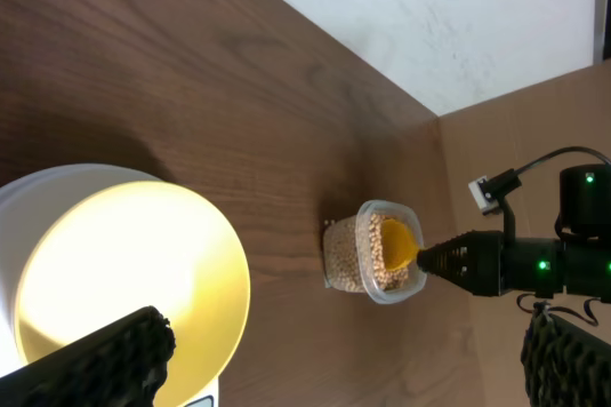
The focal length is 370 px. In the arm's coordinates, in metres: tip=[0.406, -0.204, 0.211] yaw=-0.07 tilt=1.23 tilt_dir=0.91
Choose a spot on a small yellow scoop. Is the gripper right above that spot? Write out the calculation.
Small yellow scoop: at (401, 248)
Spot straight below the gripper: (15, 352)
Error right in the image ~ 0.334 m
Error up in the image ~ 0.141 m
Image right, in the arm's axes = (cos(yaw), sin(yaw)) = (cos(-0.07), sin(-0.07)) = (0.998, -0.070)
Image up, in the arm's axes = (-sin(yaw), cos(yaw)) = (0.070, 0.998)
Move = error right * image right + error up * image up = 0.334 * (0.998, -0.070) + 0.141 * (0.070, 0.998) = (0.343, 0.117) m
New position = tip + move = (0.406, -0.204) + (0.343, 0.117) = (0.749, -0.087) m
Length of the move = sqrt(0.343**2 + 0.117**2) = 0.362 m
Lined up (within 0.02 m)? 0.362 >= 0.02, so no
